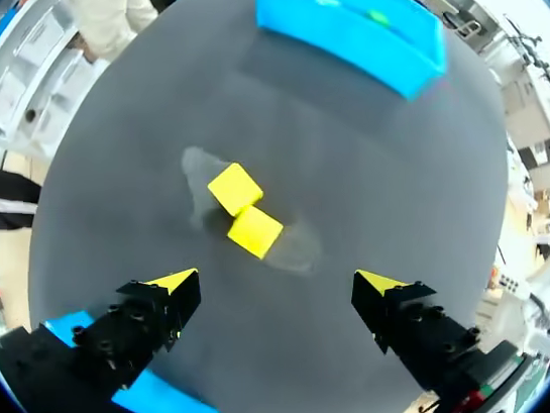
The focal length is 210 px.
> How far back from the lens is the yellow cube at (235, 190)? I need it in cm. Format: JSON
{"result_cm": 16.2}
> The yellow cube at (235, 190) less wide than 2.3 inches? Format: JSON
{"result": true}
